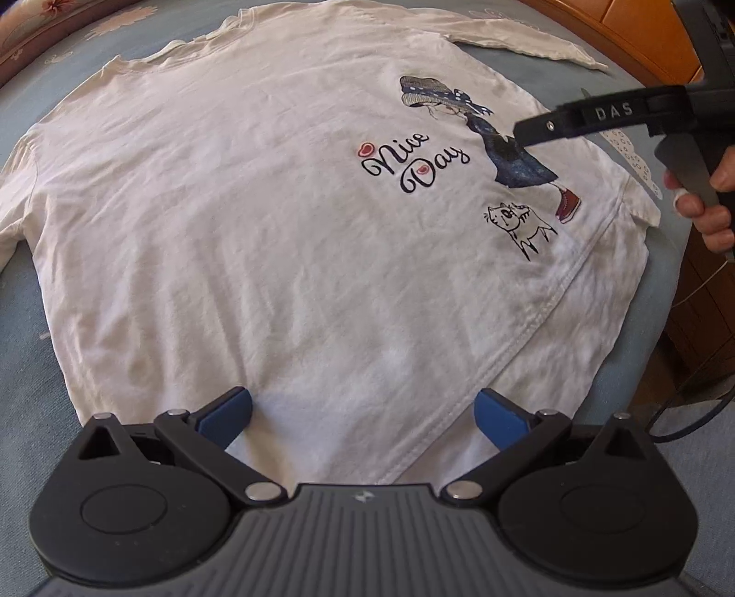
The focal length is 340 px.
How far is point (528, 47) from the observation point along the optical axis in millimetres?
360

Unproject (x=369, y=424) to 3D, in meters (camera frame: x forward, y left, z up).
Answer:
(0.149, -0.002, -0.052)

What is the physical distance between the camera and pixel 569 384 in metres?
0.17

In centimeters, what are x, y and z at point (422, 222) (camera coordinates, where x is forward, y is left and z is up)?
(19.6, -3.4, 5.1)

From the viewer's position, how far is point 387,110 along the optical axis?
0.775 feet

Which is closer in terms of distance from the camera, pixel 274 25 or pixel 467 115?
pixel 467 115

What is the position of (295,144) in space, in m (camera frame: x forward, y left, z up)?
(0.210, 0.047, 0.112)

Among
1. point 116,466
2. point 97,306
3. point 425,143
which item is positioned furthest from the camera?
point 425,143

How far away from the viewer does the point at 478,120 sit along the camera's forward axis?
0.25 m

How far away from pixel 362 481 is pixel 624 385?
0.604 feet

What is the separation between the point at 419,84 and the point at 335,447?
295 millimetres

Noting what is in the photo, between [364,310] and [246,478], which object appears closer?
[246,478]

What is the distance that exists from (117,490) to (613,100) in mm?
233

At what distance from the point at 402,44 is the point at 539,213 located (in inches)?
10.07

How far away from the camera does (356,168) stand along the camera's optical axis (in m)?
0.21

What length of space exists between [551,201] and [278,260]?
20.1 centimetres

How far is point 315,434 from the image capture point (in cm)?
14.4

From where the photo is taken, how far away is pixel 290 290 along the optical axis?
169 millimetres

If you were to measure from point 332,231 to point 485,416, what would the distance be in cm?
12.3

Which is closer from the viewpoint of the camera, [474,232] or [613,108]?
[613,108]

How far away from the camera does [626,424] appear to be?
7.4 cm

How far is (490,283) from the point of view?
0.19 meters

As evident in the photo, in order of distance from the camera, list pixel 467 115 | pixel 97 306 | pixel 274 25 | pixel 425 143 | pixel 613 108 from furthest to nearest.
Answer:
pixel 274 25
pixel 467 115
pixel 425 143
pixel 97 306
pixel 613 108
